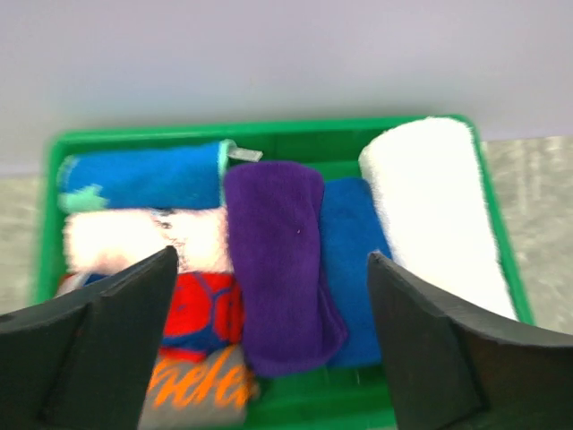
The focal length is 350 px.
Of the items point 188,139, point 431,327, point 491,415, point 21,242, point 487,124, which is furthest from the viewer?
point 487,124

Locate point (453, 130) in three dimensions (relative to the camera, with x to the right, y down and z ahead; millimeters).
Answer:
(139, -72, 288)

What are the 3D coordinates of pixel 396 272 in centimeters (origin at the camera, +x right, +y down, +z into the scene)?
(3.7, 1.8, 11.6)

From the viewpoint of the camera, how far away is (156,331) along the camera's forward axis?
0.416 ft

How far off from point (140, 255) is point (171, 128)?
4.26 inches

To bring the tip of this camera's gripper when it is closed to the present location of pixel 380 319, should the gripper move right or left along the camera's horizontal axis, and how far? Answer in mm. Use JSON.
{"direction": "right", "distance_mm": 41}

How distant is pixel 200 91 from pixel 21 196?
208 mm

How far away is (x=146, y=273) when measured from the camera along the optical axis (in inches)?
4.60

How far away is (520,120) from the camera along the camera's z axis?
1.196 ft

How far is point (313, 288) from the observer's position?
0.862 ft

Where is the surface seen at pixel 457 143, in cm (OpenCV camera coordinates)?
(14.1, -6.0, 28.5)

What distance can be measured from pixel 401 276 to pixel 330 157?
24.6 centimetres

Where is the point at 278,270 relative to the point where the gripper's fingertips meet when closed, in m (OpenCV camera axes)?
(0.001, 0.022, 0.110)

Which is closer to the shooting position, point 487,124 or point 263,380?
point 263,380

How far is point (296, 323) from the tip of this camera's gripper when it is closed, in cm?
11.8

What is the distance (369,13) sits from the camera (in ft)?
0.708

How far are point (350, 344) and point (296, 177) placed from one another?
0.425 ft

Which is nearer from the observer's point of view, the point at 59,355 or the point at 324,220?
the point at 59,355

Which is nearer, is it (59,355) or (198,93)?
(59,355)

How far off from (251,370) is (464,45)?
282 millimetres

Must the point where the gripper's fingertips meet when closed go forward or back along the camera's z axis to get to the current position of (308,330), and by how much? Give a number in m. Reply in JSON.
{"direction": "forward", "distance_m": 0.102}

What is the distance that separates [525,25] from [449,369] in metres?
0.268

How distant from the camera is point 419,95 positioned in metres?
0.304

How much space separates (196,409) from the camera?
0.769 ft

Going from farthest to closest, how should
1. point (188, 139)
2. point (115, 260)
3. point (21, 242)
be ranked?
point (21, 242) > point (188, 139) > point (115, 260)

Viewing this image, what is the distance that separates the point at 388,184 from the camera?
0.292m

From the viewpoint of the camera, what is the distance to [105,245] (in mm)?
266
